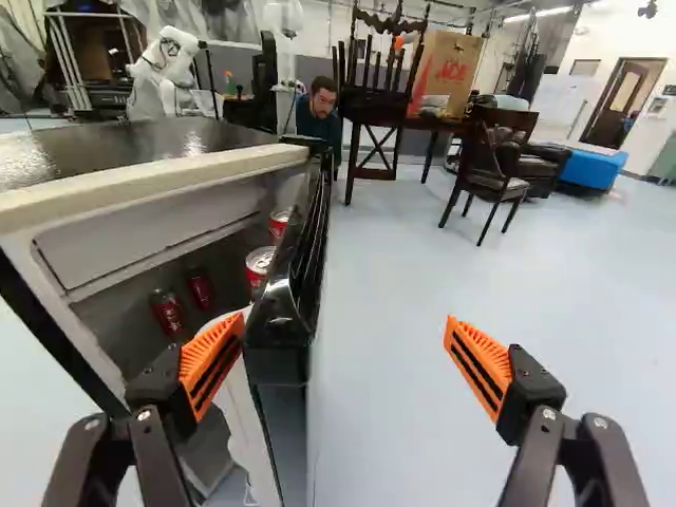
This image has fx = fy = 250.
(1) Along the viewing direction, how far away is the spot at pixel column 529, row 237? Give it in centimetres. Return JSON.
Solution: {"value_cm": 219.9}
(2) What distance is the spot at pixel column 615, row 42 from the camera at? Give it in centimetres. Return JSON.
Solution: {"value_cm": 464.8}
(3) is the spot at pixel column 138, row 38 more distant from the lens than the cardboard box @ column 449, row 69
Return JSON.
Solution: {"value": true}
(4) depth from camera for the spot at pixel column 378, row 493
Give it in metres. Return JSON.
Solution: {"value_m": 0.696}
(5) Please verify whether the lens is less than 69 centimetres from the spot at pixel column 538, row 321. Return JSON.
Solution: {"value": false}
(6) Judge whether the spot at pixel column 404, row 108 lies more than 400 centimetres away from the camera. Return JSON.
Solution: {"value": false}
